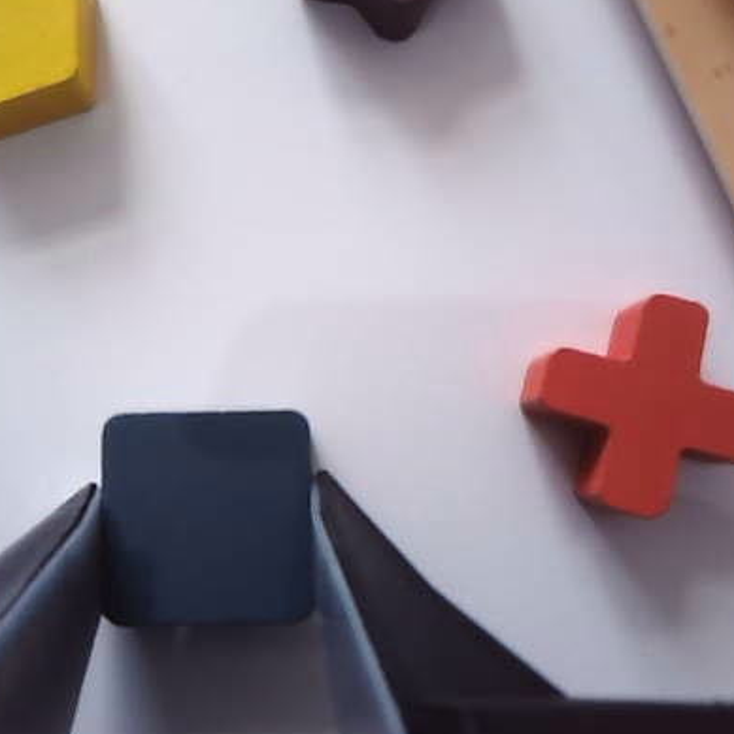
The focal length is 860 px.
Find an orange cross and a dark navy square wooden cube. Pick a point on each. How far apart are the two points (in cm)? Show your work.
Orange cross: at (644, 393), depth ≈ 13.4 cm
Dark navy square wooden cube: at (202, 491), depth ≈ 12.4 cm
Difference across the image ≈ 6.9 cm
Depth difference = 13.4 - 12.4 = 1.0 cm
Total distance = sqrt(difference across the image^2 + depth difference^2) = sqrt(6.9^2 + 1.0^2) = 7.0 cm
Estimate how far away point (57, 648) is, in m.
0.098
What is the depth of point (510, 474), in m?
0.146
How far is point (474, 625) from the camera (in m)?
0.076
